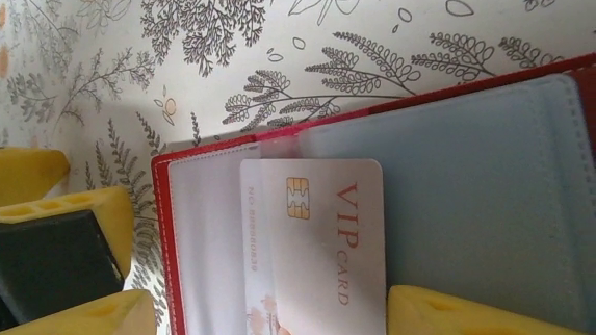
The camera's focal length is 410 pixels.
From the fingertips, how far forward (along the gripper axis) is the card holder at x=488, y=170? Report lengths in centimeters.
0.6 cm
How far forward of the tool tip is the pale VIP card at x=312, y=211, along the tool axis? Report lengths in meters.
0.027 m
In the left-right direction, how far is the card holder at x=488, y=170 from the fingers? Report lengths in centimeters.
4.6 cm to the right
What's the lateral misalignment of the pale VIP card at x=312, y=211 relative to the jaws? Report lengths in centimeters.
1.2 cm to the right
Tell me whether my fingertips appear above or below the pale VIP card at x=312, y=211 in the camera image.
below
